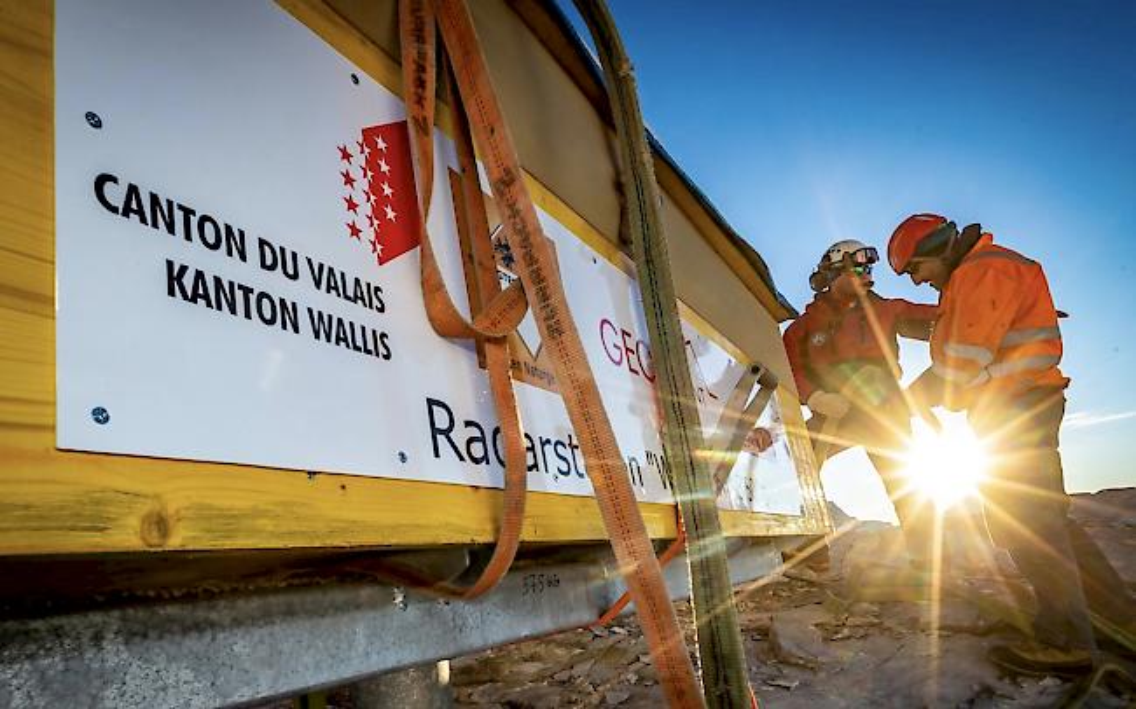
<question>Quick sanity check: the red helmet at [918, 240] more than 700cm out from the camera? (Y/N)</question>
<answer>N.</answer>
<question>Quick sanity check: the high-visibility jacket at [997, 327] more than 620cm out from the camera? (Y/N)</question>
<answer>N.</answer>
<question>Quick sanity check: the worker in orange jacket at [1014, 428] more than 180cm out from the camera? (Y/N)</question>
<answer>Y.</answer>
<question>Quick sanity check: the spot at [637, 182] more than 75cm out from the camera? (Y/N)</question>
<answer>Y.</answer>
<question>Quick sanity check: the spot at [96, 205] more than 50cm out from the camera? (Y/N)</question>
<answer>Y.</answer>
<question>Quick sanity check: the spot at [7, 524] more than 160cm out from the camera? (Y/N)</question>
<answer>N.</answer>
